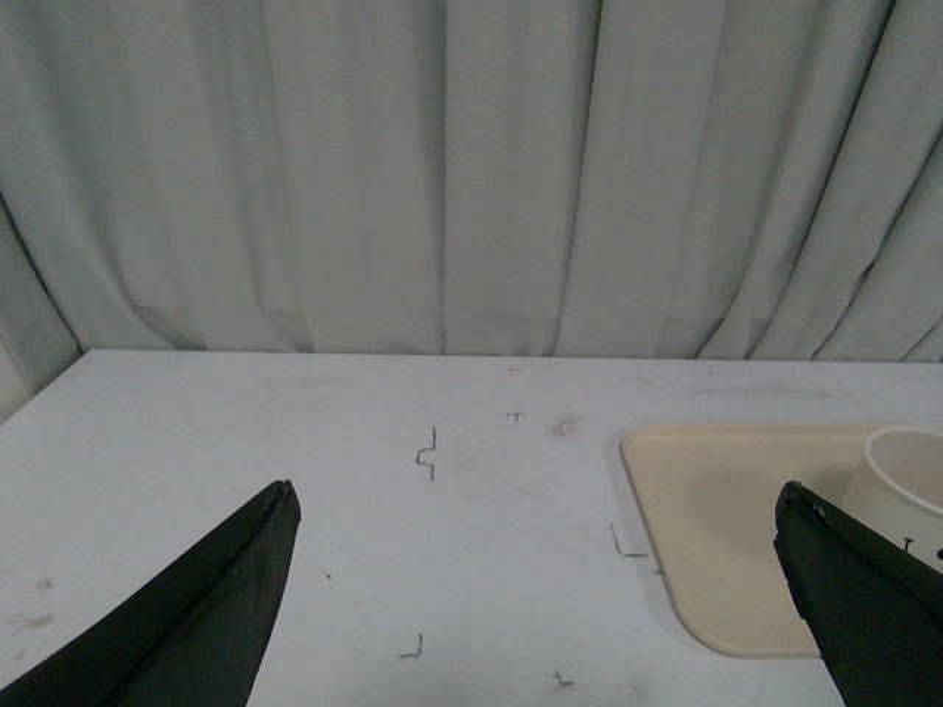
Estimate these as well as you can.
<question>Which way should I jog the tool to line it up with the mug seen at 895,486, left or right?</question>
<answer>right</answer>
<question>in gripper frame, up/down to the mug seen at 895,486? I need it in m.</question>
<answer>down by 0.172 m</answer>
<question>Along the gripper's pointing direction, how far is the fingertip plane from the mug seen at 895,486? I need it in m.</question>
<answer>0.189 m</answer>
